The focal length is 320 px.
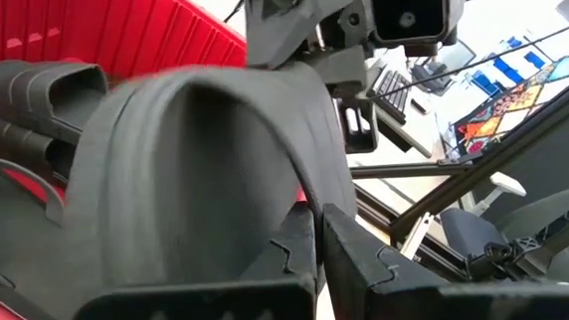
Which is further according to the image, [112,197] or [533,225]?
[533,225]

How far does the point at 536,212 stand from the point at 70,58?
200.3 cm

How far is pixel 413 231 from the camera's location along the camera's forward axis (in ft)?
2.227

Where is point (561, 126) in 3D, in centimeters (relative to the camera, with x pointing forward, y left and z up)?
(51.9, -45.7, 5.5)

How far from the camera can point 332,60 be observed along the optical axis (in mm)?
179

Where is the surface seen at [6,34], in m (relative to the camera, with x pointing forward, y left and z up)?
(0.406, 0.350, 0.158)

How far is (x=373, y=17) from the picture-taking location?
0.650ft

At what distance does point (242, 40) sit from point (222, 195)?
0.384m

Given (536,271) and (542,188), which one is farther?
(542,188)

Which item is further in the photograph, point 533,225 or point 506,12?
point 506,12

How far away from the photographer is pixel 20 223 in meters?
0.330

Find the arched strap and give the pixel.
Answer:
(207, 125)

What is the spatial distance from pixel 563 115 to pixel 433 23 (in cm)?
48.6

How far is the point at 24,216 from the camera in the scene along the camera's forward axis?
13.23 inches

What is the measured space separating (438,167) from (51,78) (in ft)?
2.033

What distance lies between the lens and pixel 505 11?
11.404 ft

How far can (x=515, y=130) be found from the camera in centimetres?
55.4

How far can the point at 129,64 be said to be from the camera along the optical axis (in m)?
0.525
